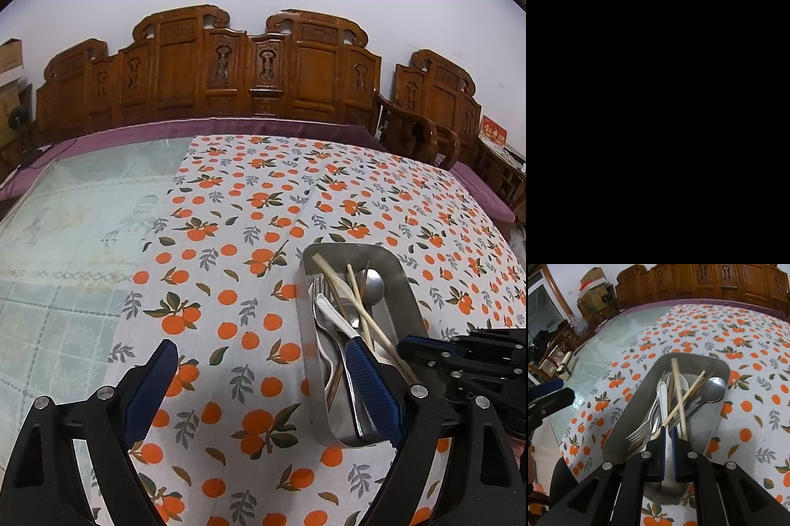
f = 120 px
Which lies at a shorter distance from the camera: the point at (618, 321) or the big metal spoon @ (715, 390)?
the big metal spoon @ (715, 390)
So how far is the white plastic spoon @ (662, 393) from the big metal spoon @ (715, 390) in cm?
roughly 8.7 cm
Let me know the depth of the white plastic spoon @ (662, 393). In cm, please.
roughly 20.0 cm
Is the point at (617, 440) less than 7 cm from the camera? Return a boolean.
false
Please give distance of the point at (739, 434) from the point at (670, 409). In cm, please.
roughly 11.2 cm
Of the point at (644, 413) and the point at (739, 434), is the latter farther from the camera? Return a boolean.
false
